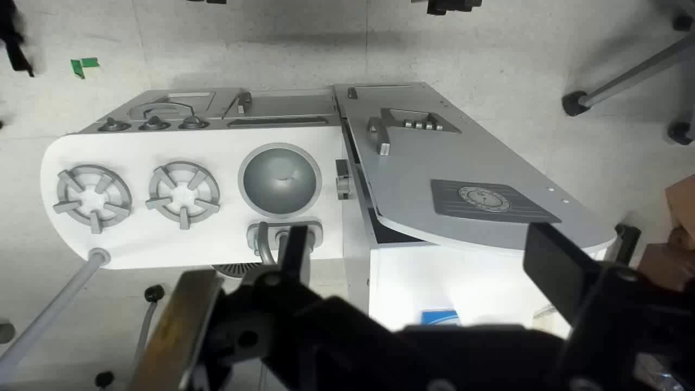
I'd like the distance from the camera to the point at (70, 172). 72.5 cm from the camera.
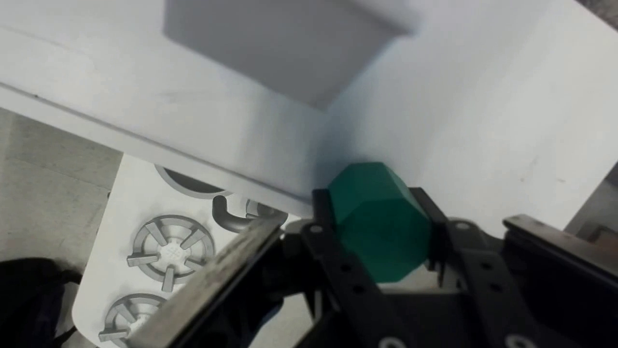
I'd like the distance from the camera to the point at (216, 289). 9.4 cm from the camera.
